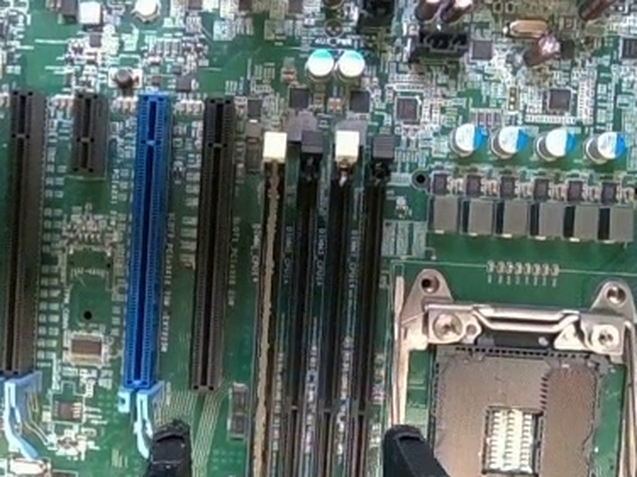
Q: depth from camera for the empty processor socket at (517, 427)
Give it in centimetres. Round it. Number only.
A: 21
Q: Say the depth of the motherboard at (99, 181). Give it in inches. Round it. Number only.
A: 8
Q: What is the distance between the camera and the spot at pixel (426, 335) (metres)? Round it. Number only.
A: 0.21
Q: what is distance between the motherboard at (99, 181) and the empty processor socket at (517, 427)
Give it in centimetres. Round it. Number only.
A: 15
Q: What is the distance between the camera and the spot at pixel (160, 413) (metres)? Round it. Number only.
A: 0.21
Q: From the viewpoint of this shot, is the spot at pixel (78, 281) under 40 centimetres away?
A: yes
